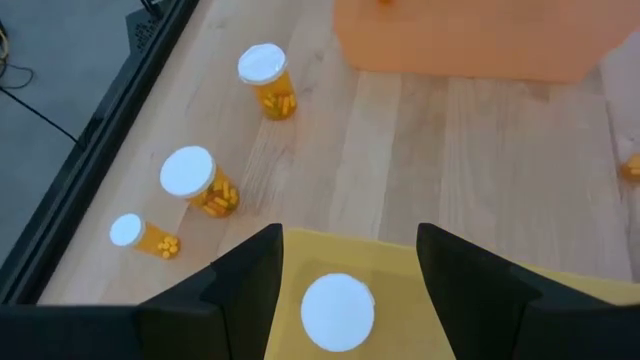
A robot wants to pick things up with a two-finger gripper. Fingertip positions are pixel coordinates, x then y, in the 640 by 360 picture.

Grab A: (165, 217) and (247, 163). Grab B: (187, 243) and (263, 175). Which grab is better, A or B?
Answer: A

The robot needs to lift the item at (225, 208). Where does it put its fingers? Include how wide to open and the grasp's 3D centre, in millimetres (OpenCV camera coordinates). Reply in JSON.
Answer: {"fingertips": [[177, 214], [230, 158]], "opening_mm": 65, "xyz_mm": [-103, 2, 283]}

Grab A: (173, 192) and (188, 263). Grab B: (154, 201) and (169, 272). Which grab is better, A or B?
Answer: B

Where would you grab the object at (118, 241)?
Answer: [[135, 266], [164, 214]]

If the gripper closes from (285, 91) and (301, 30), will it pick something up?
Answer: No

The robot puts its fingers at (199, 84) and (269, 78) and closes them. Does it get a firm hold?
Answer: No

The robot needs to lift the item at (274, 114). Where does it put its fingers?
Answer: [[239, 97], [301, 72]]

